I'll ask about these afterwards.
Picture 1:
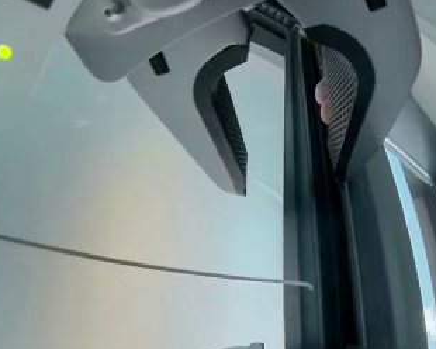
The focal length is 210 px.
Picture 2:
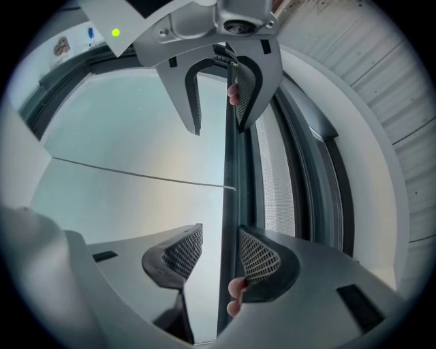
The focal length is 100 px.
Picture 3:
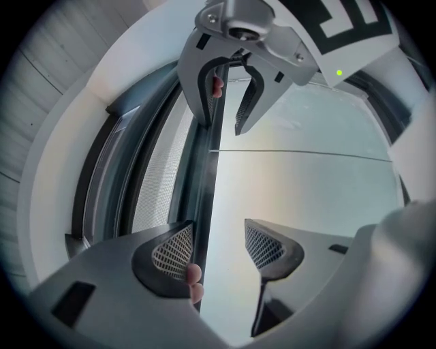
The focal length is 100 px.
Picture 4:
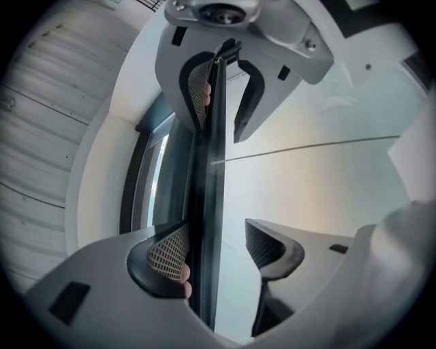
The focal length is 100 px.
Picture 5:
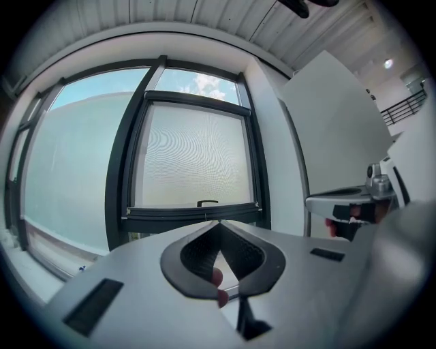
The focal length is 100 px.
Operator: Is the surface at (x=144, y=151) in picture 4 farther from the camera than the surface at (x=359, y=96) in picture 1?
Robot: yes
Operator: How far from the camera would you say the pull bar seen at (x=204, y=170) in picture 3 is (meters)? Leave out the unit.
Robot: 0.118
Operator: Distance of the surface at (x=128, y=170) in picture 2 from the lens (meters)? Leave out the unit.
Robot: 0.136
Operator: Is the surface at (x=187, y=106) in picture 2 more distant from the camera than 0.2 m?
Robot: no
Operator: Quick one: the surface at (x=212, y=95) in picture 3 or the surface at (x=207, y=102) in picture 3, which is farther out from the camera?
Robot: surface at (x=212, y=95) in picture 3
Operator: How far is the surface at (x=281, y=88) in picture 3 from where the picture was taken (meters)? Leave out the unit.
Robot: 0.079
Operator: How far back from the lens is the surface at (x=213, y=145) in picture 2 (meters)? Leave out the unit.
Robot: 0.204
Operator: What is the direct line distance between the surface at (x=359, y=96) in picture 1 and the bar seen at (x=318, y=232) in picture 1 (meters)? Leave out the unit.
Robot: 0.071
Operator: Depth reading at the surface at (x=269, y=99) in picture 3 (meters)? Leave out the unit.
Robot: 0.093
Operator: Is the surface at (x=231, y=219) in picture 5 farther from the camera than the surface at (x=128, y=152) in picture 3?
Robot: yes
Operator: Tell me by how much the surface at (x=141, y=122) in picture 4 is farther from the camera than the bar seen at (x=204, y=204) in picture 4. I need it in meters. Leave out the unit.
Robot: 0.473
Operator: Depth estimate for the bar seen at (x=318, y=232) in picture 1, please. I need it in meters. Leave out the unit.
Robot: 0.100
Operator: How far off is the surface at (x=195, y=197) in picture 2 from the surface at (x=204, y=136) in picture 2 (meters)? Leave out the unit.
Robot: 0.122
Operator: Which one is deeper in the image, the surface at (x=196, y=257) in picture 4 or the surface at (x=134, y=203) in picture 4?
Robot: surface at (x=134, y=203) in picture 4
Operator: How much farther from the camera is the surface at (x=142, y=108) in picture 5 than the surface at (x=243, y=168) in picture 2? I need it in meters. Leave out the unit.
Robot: 0.393
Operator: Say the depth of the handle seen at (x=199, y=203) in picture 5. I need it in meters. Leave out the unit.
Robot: 0.583
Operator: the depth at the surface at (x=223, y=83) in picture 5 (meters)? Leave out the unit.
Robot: 0.958
